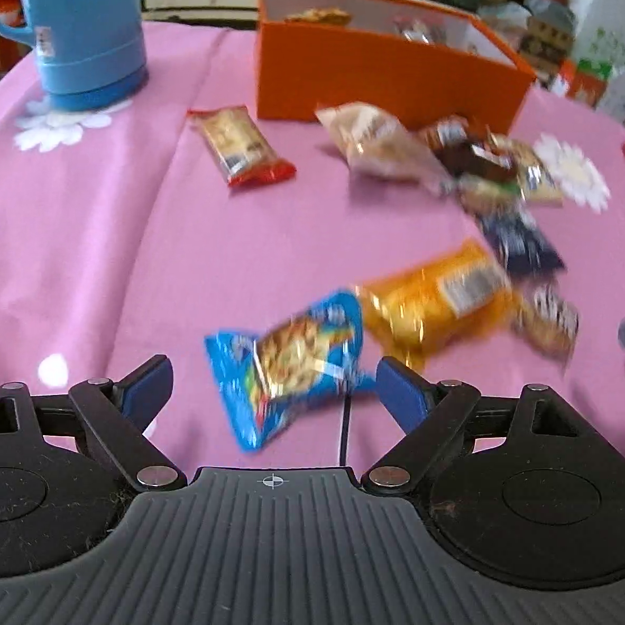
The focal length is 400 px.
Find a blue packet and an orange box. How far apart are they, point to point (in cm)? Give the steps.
Blue packet: pixel (276, 375), depth ≈ 19.7 cm
Orange box: pixel (312, 67), depth ≈ 31.5 cm
Difference across the image ≈ 23.4 cm
Depth difference = 31.5 - 19.7 = 11.8 cm
Distance = √(difference across the image² + depth difference²) = √(23.4² + 11.8²) = 26.2 cm
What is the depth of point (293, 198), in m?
0.303
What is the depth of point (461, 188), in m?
0.304
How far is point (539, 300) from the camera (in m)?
0.237
